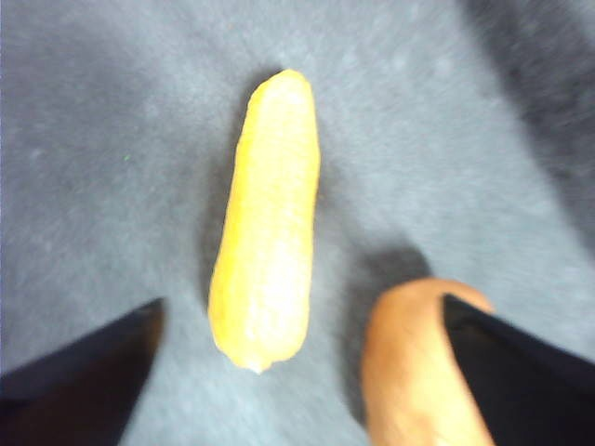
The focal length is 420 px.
What's the camera depth reading for the yellow-orange vegetable seen at column 267, row 224?
Answer:
I'd say 17.7 centimetres.
What's the depth of pixel column 167, row 261 in this frame?
Answer:
Its depth is about 20.4 centimetres.
Where along the depth axis is pixel column 334, row 21, counting from the camera?
Answer:
23.2 centimetres or so.
Can you see whether pixel column 207, row 331 or pixel column 419, row 75 is farther from the camera?
Answer:
Pixel column 419, row 75 is more distant.
How much distance lies between pixel column 334, row 21 and the yellow-orange vegetable seen at column 267, row 224, point to point?
Answer:
My estimate is 12.8 centimetres.
